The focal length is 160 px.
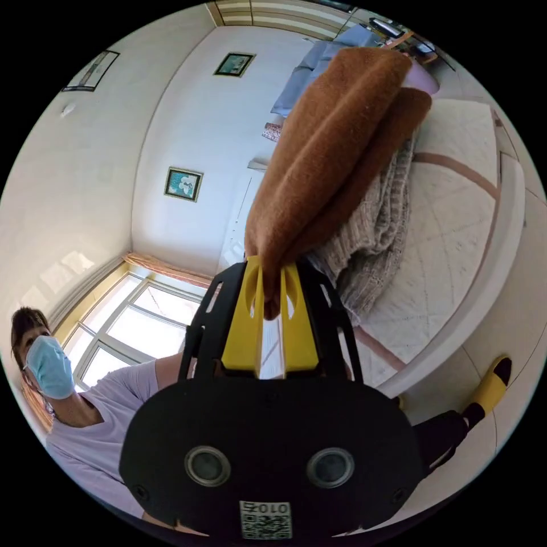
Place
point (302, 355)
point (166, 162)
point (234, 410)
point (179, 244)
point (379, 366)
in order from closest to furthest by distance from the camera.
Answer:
point (234, 410) < point (302, 355) < point (379, 366) < point (166, 162) < point (179, 244)

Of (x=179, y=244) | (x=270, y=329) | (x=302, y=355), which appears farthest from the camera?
(x=179, y=244)

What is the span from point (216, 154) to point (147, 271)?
82.16 inches

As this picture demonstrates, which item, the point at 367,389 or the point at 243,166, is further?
the point at 243,166

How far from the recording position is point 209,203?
186.7cm

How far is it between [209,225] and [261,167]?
1028 millimetres

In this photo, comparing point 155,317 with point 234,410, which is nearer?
point 234,410

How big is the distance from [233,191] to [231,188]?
4.8 cm

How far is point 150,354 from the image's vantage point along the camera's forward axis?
1.395 meters

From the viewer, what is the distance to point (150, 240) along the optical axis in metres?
2.065

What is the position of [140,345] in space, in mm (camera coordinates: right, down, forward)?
(-1598, 785, 1409)

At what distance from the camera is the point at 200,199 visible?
182.9 cm

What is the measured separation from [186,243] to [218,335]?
2.500 m

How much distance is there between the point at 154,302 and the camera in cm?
201.5

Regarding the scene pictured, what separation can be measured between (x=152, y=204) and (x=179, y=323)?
177.9 cm

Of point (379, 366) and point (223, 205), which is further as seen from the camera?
point (223, 205)

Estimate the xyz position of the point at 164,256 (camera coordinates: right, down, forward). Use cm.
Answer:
(-177.6, -37.0, 223.0)

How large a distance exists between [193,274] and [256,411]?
8.274 feet

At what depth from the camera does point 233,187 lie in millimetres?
1759

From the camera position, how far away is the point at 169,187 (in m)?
1.696

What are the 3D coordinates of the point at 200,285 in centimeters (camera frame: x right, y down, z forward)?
(-106.3, 8.3, 215.9)

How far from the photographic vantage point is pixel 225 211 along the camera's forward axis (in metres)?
1.925

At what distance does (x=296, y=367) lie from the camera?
60mm
